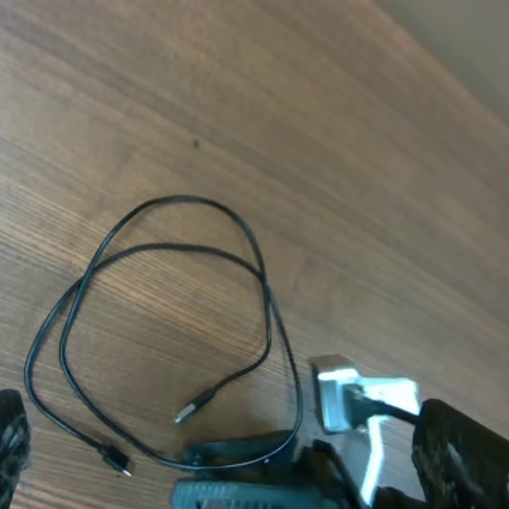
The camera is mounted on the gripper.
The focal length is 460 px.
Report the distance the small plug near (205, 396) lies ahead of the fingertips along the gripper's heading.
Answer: 17.3 centimeters.
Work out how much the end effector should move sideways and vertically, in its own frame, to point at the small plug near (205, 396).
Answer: Left by 1.5 centimeters, down by 15.7 centimeters.
